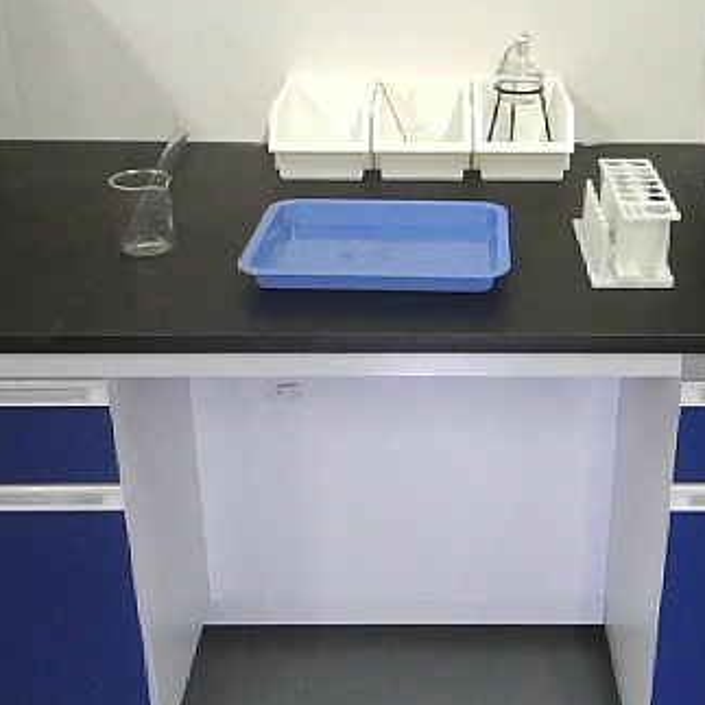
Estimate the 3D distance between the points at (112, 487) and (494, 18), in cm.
96.7
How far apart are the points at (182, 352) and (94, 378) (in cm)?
11.9
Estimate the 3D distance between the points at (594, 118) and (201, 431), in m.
0.831
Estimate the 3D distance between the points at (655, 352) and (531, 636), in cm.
81.3
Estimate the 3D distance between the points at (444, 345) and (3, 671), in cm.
77.8
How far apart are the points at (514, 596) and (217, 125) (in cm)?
94.7
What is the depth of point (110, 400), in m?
1.272
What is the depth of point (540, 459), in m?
1.693
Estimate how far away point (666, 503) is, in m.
1.344
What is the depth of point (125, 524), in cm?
134.0
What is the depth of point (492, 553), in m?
1.768
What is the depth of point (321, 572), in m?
1.782
